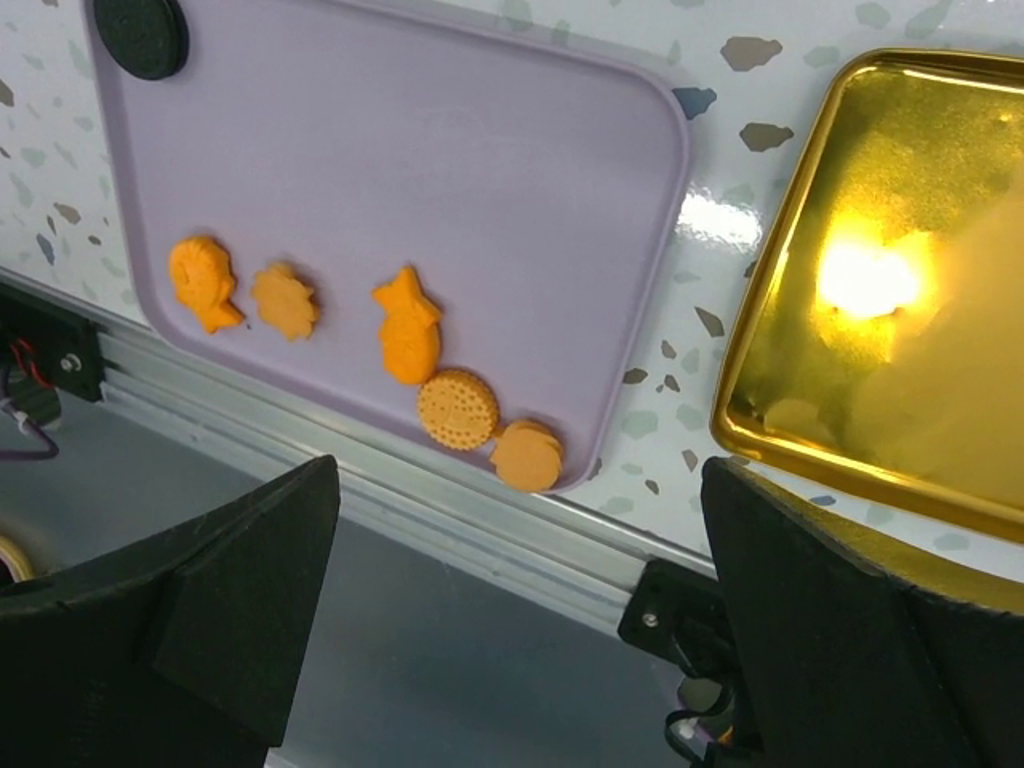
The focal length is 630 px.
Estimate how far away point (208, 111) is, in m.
0.323
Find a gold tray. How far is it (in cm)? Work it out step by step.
Location: (872, 383)
Opposite edges: (868, 55), (868, 496)
Span in the image = 496 − 55 = 441 px
Real span ≈ 18.6 cm
Distance = focal length × real span ÷ span in the image = 630 × 18.6 ÷ 441 = 26.6 cm
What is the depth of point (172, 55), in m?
0.302
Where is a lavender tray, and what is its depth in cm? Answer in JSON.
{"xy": [354, 143], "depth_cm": 30.3}
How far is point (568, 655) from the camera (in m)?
0.429
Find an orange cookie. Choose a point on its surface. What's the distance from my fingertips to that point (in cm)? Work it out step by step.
Where the fingertips would meet: pixel (518, 470), depth ≈ 14.9 cm
Orange cookie: pixel (456, 404), depth ≈ 34.5 cm
Forward = object depth − fingertip depth = 34.5 − 14.9 = 19.6 cm
Right of the fingertips ≈ -3.6 cm
Down from the fingertips ≈ -1.2 cm
Total distance = √(forward² + right² + down²) = √(19.6² + (-3.6)² + (-1.2)²) = 20.0 cm
